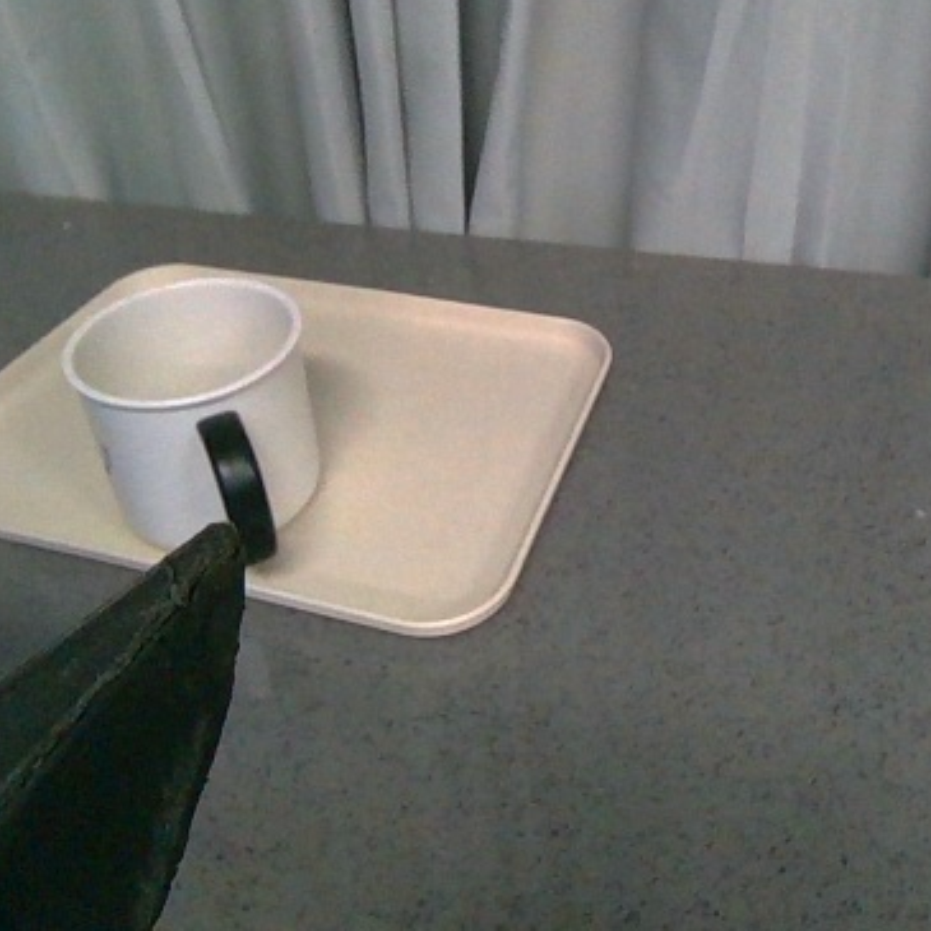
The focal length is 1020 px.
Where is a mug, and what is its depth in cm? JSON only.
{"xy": [187, 368], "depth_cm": 46.4}
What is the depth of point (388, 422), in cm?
51.4
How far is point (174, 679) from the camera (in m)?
0.083
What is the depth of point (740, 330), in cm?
59.0
